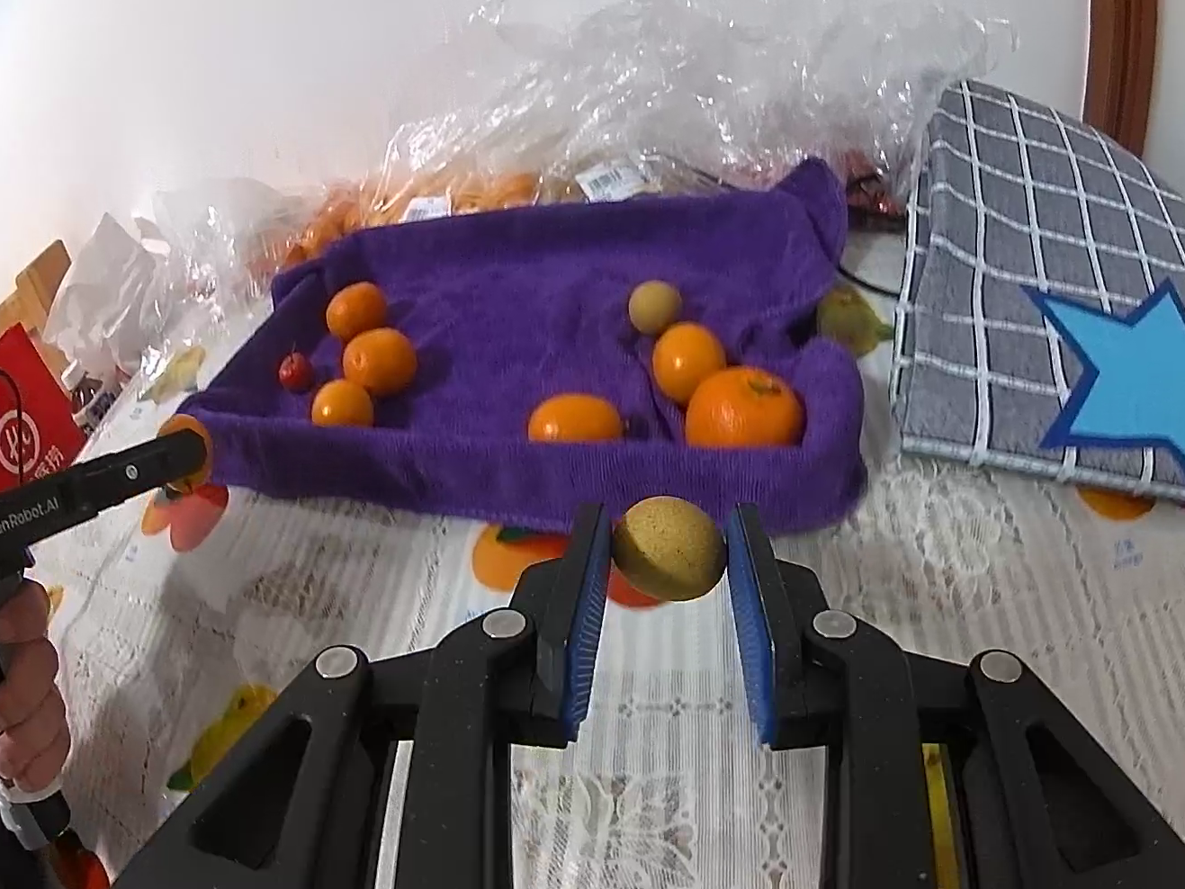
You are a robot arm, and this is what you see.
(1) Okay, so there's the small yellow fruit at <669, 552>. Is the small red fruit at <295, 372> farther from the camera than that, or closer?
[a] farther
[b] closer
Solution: a
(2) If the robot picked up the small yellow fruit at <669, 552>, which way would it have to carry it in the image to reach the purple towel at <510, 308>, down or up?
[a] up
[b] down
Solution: a
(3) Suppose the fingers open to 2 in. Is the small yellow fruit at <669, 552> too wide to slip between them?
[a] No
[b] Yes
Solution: a
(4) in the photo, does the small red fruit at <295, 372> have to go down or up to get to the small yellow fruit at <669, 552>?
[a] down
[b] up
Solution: a
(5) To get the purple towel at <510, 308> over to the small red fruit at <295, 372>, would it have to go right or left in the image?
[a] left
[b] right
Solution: a
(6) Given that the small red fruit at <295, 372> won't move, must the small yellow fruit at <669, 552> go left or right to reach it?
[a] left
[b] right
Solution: a
